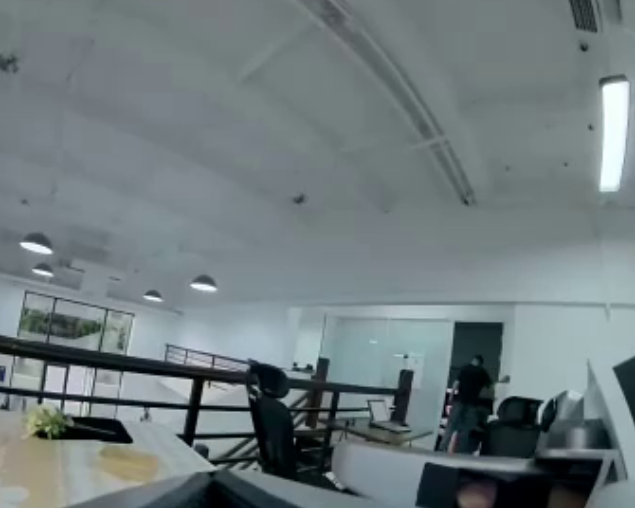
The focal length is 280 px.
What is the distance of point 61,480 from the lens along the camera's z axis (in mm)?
328

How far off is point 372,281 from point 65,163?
525.4cm

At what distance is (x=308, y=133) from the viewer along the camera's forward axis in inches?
142.00

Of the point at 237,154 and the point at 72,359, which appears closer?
the point at 72,359

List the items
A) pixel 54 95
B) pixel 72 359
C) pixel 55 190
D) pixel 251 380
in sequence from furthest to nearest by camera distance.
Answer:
pixel 55 190
pixel 54 95
pixel 251 380
pixel 72 359

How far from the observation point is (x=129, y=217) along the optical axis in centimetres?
490.6

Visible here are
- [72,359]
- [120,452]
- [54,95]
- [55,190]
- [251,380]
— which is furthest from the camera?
[55,190]

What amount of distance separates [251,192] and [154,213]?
1.961m

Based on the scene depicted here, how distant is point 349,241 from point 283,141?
2.156m

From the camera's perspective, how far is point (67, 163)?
11.377 ft

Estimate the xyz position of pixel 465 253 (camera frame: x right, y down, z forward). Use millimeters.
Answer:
(2099, -80, 4288)

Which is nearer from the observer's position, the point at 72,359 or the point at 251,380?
the point at 72,359

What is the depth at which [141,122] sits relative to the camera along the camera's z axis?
3.162m

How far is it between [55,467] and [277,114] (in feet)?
11.904

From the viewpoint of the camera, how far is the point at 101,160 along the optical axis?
360.4 centimetres

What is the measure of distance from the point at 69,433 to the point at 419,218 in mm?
4942

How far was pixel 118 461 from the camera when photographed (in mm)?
499

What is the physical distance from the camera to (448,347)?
17.886ft

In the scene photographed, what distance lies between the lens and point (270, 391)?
46.94 inches

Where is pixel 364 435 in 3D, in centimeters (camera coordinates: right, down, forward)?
(43.7, 129.6, 195.0)

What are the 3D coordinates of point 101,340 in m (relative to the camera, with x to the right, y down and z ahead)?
(-4.767, 1.777, 4.974)

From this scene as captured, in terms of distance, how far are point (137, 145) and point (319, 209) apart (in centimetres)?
307.4
